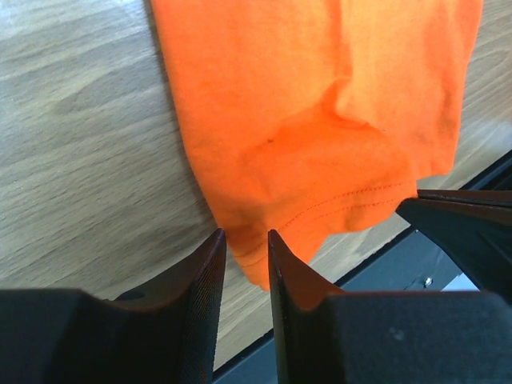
**At what distance from the camera does the pinched orange cloth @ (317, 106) appear? Round it.**
6 in

**Is the pinched orange cloth left or right of the robot hand?**
right

